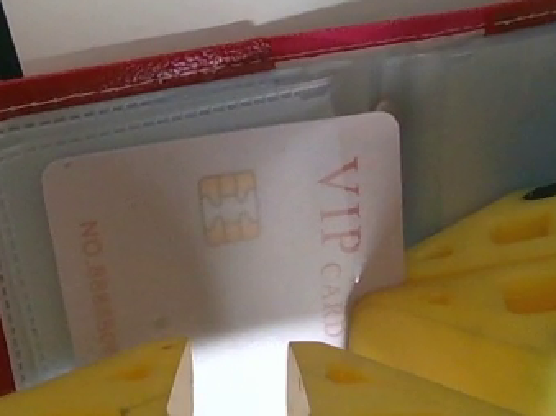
Q1. Please report the up or down distance, in the wrist camera image, between the gripper's pointing line and the pale VIP chip card at <199, 264>. Answer in millimeters. No need to be exact.
A1. up 9

Q2. Quick one: lateral offset from the jaws to the pale VIP chip card at <199, 264> in millimeters? No need to be exact.
A2. left 6

Q3. How far ahead of the fingertips, along the approach axis, is the pale VIP chip card at <199, 264> in millimeters? No need to be exact.
A3. 13

